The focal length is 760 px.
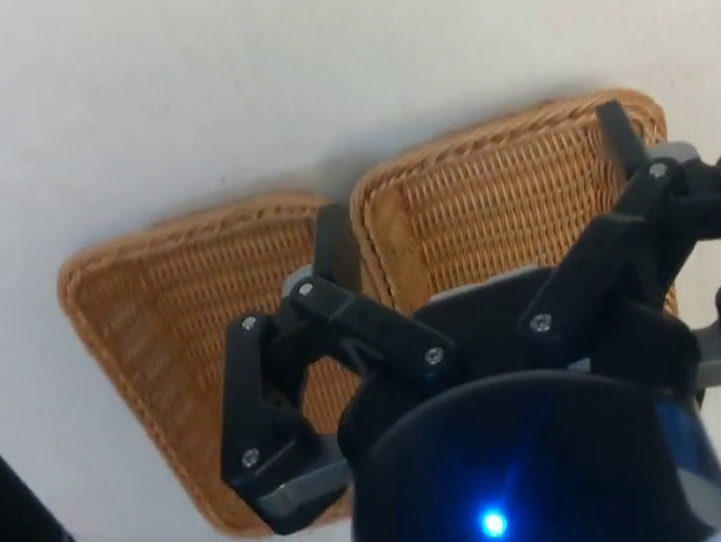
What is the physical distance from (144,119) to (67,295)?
0.405 feet

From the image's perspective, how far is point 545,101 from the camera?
491 mm

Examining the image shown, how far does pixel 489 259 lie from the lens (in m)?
0.550

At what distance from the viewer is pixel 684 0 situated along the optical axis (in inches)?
18.01

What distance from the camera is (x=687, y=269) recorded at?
1.846 feet

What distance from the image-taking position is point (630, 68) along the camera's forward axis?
480 mm

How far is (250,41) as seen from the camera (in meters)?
0.470

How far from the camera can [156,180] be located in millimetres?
522

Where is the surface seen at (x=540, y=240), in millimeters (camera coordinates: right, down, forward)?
(130, -22, 543)

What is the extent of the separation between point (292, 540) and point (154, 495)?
140 mm

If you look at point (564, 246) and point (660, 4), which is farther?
point (564, 246)

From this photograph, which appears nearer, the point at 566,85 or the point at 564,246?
the point at 566,85

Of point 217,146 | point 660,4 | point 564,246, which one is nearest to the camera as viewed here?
point 660,4

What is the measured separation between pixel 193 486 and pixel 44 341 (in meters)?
0.163

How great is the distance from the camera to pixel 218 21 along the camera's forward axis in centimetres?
46.2

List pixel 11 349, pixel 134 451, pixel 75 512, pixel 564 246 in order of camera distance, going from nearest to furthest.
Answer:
1. pixel 564 246
2. pixel 11 349
3. pixel 134 451
4. pixel 75 512

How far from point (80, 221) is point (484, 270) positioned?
0.950ft

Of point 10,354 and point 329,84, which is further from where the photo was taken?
point 10,354

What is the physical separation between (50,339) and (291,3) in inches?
12.76

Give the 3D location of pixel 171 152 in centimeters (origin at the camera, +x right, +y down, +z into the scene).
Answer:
(-12.6, -7.9, 51.1)

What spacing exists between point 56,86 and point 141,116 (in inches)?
2.08

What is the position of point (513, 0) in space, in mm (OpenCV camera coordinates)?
(92, -162, 457)

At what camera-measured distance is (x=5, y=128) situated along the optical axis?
19.69 inches
